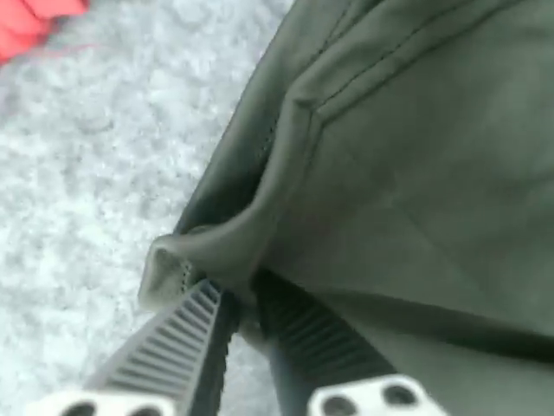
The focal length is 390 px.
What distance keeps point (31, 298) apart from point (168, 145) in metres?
0.071

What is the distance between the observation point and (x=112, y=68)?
91mm

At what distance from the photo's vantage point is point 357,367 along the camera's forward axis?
0.080 meters

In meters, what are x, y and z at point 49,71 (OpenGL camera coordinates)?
(-0.051, 0.031, -0.092)

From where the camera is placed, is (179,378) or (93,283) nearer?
(179,378)

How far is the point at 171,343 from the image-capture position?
9.0cm

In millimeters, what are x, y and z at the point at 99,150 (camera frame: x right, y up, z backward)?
(-43, 14, -101)

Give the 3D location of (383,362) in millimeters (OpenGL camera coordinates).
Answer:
(24, -33, -82)

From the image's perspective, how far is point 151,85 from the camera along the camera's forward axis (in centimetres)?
9.3

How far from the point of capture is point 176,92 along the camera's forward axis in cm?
9.3

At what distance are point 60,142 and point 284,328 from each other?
0.237 ft

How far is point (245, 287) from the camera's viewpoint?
11.8 centimetres

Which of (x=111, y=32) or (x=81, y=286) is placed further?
(x=81, y=286)

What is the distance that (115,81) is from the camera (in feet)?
0.303

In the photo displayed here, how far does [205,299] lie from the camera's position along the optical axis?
104 millimetres

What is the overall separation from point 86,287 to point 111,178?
0.040 m

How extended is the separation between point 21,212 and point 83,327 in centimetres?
4.3

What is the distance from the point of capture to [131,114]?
96mm

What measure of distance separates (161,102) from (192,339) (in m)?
0.056

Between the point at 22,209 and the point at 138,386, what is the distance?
2.48 inches
